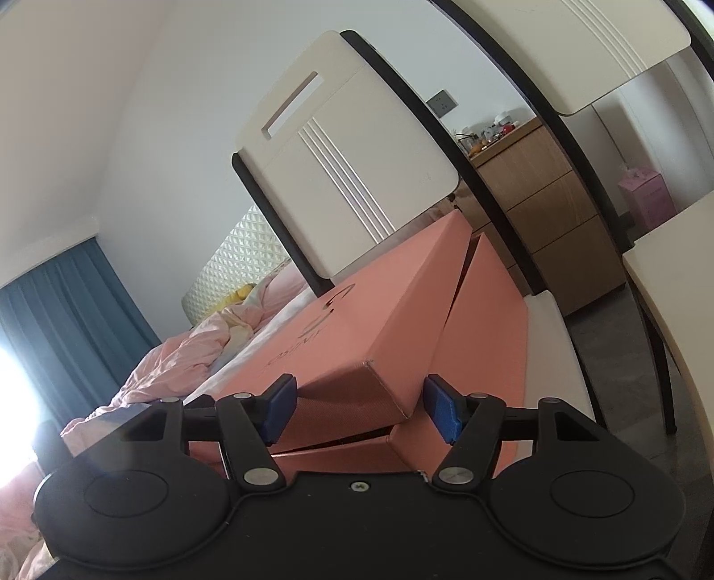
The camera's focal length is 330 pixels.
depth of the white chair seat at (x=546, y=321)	0.350 meters
